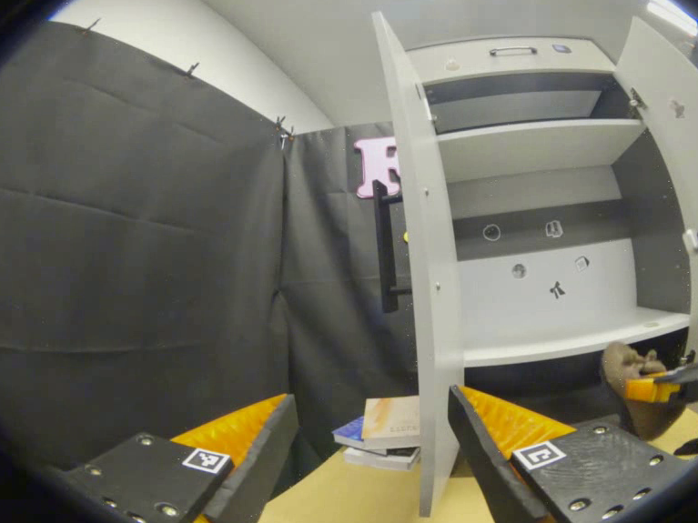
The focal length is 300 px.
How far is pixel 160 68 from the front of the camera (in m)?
0.673

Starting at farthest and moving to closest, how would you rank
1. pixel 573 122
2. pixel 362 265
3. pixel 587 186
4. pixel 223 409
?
pixel 362 265 > pixel 223 409 > pixel 587 186 > pixel 573 122

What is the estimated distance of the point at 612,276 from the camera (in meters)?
0.497

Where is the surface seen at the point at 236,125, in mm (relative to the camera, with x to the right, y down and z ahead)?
(-502, -665, 1068)

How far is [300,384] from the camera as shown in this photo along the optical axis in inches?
43.35

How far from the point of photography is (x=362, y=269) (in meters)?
1.090

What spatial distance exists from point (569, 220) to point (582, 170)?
6.65 inches

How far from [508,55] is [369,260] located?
35.02 inches

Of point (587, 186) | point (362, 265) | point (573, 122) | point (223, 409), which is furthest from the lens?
point (362, 265)

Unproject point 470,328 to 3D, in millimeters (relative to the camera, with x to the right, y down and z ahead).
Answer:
(312, 201, 685)

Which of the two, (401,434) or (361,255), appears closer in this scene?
(401,434)

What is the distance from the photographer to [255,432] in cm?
10.8

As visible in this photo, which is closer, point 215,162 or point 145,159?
point 145,159

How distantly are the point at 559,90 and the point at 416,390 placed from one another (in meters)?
1.147

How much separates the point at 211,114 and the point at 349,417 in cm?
150.1

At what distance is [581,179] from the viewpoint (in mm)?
548

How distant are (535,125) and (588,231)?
14.04 inches

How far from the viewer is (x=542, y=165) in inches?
22.31

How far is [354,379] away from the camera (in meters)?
1.041

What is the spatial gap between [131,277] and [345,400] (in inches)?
35.90

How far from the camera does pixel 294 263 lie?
1177mm

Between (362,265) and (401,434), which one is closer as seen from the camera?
(401,434)

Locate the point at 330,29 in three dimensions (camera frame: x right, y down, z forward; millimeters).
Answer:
(-180, -2053, 1572)
